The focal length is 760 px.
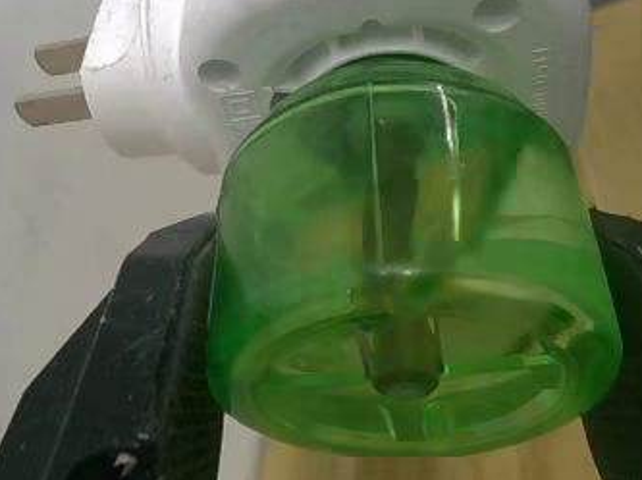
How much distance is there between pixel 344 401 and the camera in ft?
0.263

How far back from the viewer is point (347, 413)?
0.082 meters

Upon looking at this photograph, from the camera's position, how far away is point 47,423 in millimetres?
65

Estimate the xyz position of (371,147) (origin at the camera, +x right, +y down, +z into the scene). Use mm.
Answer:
(5, -9, 72)

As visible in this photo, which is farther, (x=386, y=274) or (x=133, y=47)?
(x=133, y=47)

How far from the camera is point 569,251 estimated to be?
0.071 meters

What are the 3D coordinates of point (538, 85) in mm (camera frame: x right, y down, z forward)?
(27, -19, 94)

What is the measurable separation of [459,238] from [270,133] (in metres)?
0.023

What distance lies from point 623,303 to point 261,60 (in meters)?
0.048

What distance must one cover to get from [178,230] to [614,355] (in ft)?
0.155

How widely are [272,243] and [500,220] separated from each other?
0.021m

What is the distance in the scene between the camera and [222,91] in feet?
0.305

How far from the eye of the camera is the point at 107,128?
0.357 ft

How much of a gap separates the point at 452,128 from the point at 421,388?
0.082 feet

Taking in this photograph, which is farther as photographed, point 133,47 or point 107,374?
point 133,47

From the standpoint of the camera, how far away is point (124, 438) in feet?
0.205

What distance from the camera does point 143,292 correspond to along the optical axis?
0.076m

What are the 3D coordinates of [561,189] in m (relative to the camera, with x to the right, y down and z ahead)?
(0.024, -0.005, 0.076)

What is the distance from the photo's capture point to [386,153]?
2.83 inches
